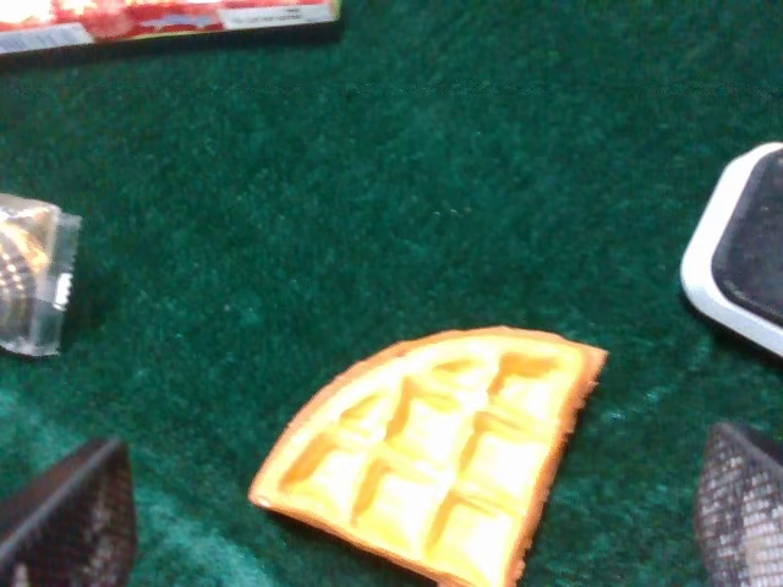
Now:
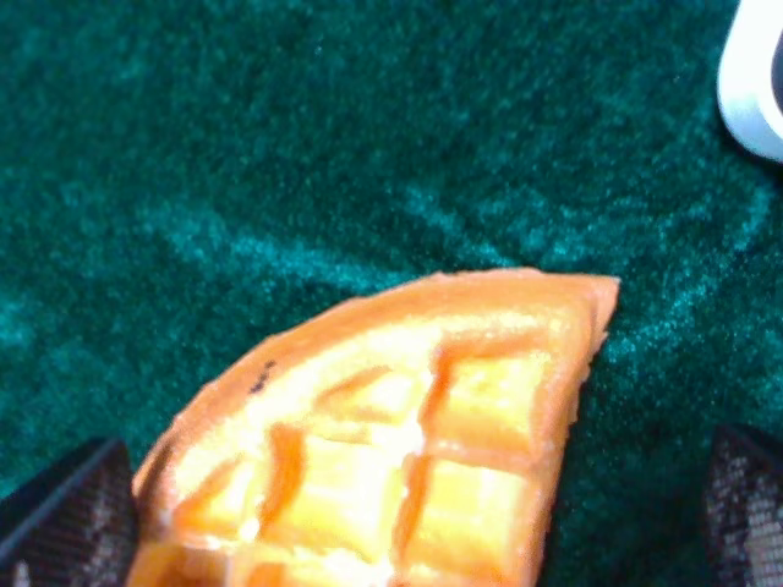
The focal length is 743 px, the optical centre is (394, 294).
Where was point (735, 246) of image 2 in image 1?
[688, 367]
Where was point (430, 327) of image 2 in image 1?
[509, 341]
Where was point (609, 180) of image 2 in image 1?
[617, 312]
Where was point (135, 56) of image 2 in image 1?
[371, 191]
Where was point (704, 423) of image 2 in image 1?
[659, 477]
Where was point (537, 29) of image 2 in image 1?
[587, 224]
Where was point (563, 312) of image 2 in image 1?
[583, 350]
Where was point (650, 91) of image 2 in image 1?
[645, 269]
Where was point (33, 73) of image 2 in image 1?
[316, 187]
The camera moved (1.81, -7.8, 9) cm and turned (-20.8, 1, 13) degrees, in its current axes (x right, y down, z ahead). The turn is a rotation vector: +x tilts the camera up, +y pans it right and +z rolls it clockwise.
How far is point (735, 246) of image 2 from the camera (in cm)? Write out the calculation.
Match in image 1: (688, 367)
Lens distortion: small
Corrected for the turn = (688, 367) rotated by (20.8, -1, -13) degrees = (664, 24)
Shift in y = 24 − 246 = -222 px
Pixels from centre = 24 − 294 = -270 px
Depth = (focal length × move down − pixels from centre × move ahead) / shift = (743 × (-7.8) − (-270) × 9) / (-222) = (-5795.4 − (-2430)) / (-222) = -3365.4 / (-222) = 15.2 cm
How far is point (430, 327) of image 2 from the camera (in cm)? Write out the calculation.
Match in image 1: (509, 341)
Lens distortion: small
Corrected for the turn = (509, 341) rotated by (20.8, -1, -13) degrees = (477, 39)
Shift in y = 39 − 327 = -288 px
Pixels from centre = 39 − 294 = -255 px
Depth = (focal length × move down − pixels from centre × move ahead) / shift = (743 × (-7.8) − (-255) × 9) / (-288) = (-5795.4 − (-2295)) / (-288) = -3500.4 / (-288) = 12.2 cm
